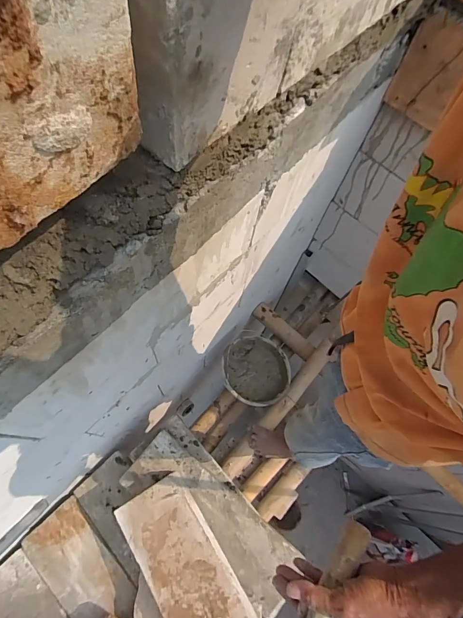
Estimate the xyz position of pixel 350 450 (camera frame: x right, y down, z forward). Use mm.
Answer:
(206, 256, 622)

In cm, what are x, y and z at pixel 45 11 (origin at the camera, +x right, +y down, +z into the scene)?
(-11.1, -17.2, 20.6)

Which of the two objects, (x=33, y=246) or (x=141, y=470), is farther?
(x=141, y=470)

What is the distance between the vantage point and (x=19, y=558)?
40.92 inches

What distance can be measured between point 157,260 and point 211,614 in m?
0.939

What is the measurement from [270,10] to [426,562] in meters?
0.616

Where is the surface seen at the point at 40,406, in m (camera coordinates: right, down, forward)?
(-0.314, 0.160, 0.524)

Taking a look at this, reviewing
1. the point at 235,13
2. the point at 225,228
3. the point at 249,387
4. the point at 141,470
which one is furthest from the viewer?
the point at 249,387

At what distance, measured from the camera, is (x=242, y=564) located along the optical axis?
103.7 cm

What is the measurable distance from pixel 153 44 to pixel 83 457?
1.038m

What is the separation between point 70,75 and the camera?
0.247m

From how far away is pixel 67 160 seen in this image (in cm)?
29.7

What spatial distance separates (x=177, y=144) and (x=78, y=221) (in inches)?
5.74

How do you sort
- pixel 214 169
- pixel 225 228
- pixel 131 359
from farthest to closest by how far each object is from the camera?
pixel 131 359 > pixel 225 228 > pixel 214 169

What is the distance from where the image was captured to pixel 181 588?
87.1 cm

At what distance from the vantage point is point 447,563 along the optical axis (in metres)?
0.376

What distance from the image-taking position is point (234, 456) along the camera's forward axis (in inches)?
48.90

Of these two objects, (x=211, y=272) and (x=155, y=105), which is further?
(x=211, y=272)

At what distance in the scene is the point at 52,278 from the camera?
1.285 feet

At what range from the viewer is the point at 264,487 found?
1.245 metres

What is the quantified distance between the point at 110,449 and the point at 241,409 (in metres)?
0.542

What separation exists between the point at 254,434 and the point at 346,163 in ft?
3.081

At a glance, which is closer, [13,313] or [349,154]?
[13,313]
